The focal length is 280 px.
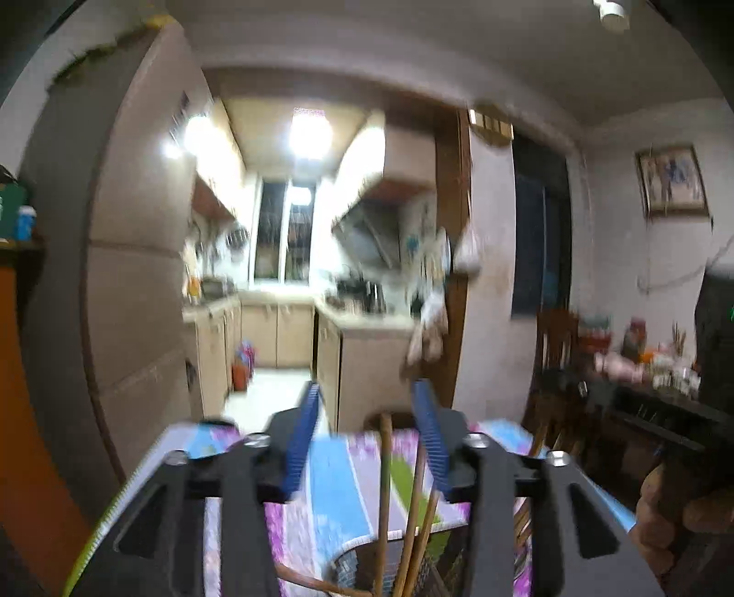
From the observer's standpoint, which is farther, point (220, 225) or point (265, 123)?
point (220, 225)

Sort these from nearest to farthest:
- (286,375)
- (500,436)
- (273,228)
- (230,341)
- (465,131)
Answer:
(500,436), (465,131), (230,341), (286,375), (273,228)

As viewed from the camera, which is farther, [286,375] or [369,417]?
[286,375]

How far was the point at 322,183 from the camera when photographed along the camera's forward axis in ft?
10.662

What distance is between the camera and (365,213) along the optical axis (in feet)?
6.919

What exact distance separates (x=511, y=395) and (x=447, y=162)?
4.912ft

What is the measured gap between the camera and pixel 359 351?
1.571 metres

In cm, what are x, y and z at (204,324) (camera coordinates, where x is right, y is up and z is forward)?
(-94.8, -6.7, 146.1)

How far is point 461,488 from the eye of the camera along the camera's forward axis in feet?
0.200

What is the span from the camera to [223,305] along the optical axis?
2.067m

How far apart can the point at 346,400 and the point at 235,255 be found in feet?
7.563

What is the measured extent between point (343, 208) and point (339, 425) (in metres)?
1.814

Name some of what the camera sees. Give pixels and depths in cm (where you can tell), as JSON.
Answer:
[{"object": "perforated metal holder", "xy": [349, 565]}, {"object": "striped tablecloth", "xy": [340, 478], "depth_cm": 41.3}, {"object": "kitchen doorway", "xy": [294, 322], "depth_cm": 284.3}, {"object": "tall fridge", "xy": [133, 285], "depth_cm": 58.0}]

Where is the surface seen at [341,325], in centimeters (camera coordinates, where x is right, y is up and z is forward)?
(-13.9, -7.2, 157.8)

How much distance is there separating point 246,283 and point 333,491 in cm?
309.6

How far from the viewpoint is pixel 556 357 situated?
63.89 inches

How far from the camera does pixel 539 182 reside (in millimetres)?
1608

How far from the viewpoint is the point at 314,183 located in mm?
3260
